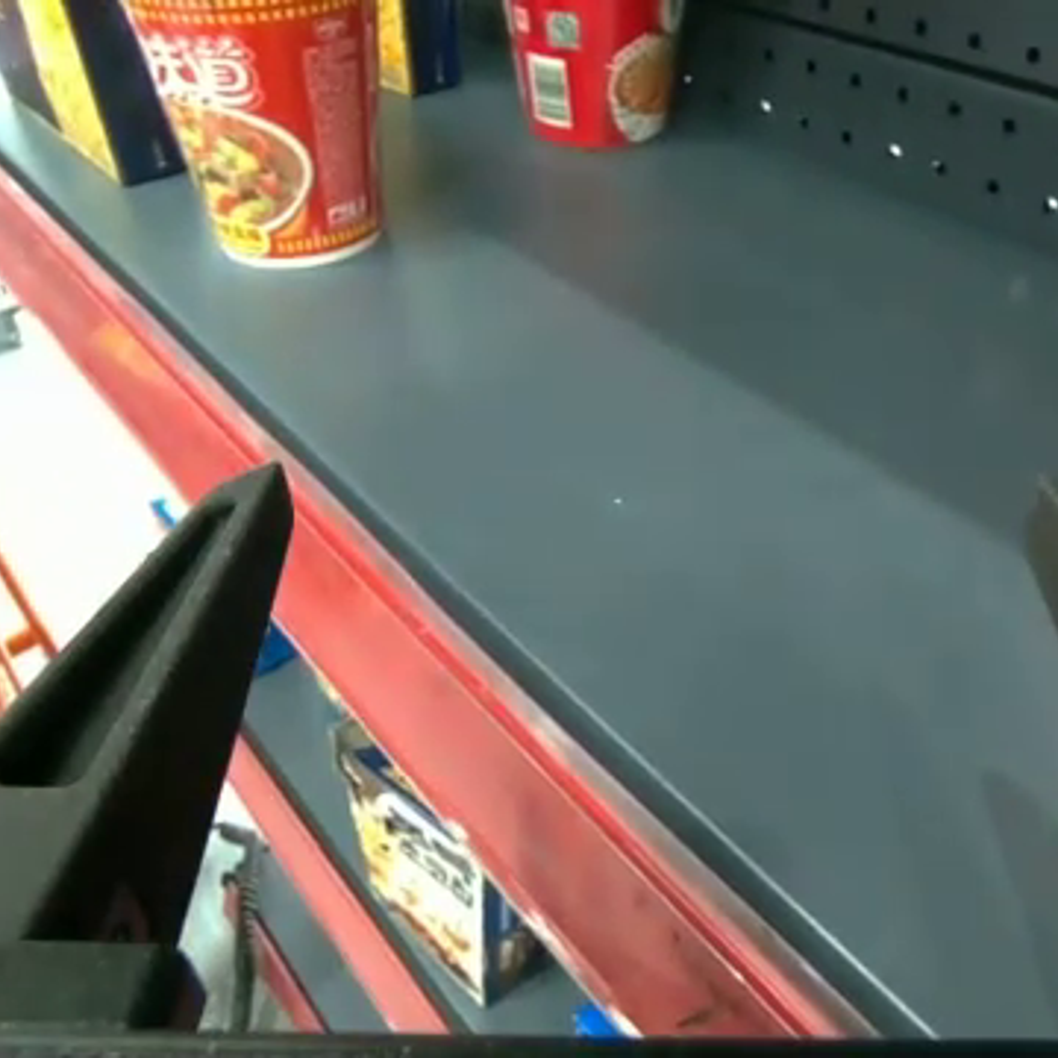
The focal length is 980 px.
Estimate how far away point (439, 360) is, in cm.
33.9
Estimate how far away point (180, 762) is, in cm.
9.2
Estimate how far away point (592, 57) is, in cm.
44.6
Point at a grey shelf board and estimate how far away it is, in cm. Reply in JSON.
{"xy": [689, 395], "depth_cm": 32.3}
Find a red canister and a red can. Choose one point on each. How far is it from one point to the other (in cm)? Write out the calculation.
Red canister: at (595, 45), depth: about 44.3 cm
Red can: at (263, 63), depth: about 32.7 cm
Offset across the image: about 12.8 cm
Depth offset = 44.3 - 32.7 = 11.6 cm
Straight-line distance = sqrt(offset across the image^2 + depth offset^2) = sqrt(12.8^2 + 11.6^2) = 17.3 cm
